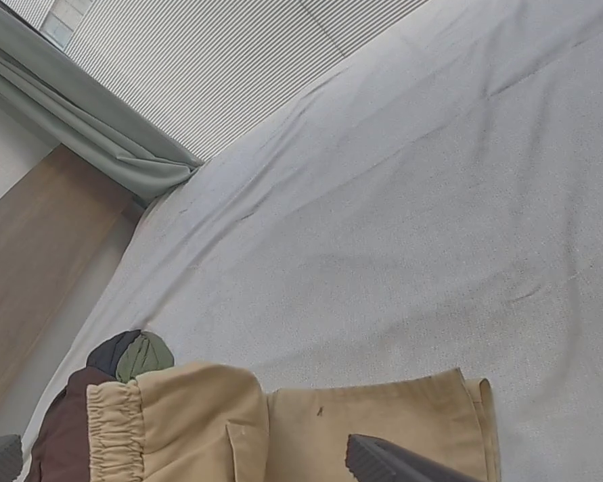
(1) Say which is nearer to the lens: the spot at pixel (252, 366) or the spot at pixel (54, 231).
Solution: the spot at pixel (252, 366)
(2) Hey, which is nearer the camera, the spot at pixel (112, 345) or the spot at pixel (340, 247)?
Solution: the spot at pixel (340, 247)
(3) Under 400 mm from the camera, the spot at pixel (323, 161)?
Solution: no
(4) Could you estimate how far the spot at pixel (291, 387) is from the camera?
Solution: 353 mm
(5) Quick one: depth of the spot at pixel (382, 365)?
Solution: 313 mm
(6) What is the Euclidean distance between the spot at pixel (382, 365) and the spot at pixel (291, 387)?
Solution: 99 mm
